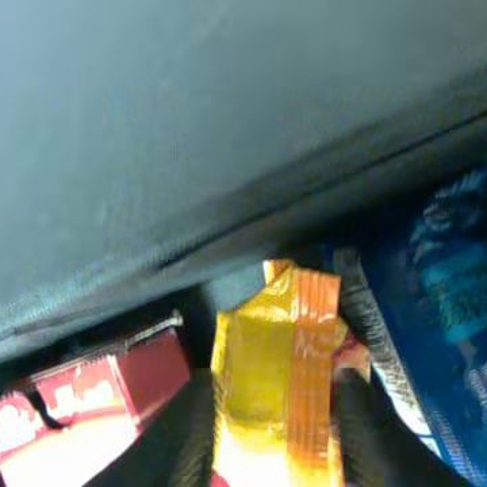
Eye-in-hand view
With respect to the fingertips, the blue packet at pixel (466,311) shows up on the right side of the frame.
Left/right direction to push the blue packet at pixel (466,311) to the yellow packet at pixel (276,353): left.
